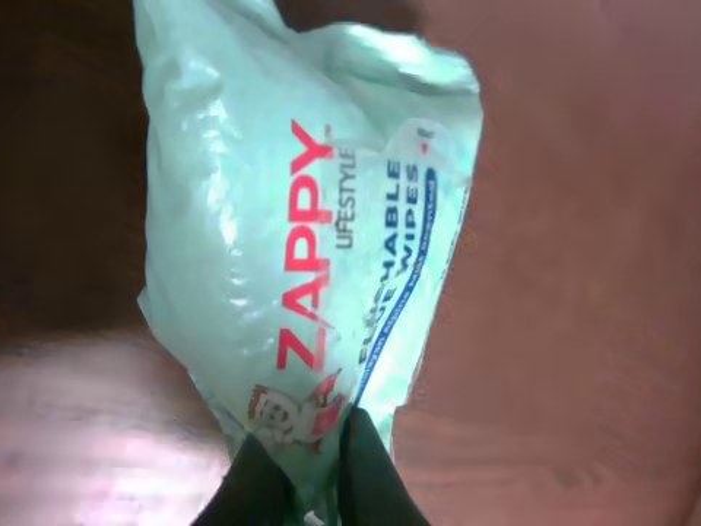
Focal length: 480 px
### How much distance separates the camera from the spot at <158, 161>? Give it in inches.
The spot at <158, 161> sits about 2.8 inches away.

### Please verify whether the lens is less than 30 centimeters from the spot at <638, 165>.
Yes.

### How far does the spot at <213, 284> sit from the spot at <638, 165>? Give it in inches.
Just about 8.8 inches.

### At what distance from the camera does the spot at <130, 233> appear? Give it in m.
I'd say 0.090 meters.

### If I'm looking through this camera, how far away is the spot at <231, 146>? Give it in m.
It's roughly 0.070 meters from the lens.

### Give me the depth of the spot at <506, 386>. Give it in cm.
20.2 centimeters or so.

